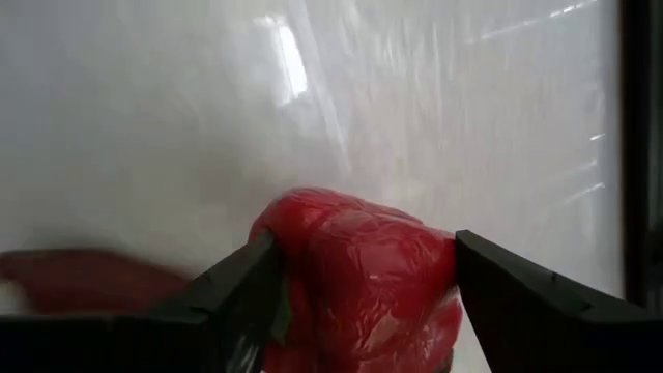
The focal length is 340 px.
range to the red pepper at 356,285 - 75 mm
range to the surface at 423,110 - 203 mm
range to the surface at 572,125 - 235 mm
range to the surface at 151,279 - 172 mm
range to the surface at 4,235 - 157 mm
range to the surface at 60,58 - 151 mm
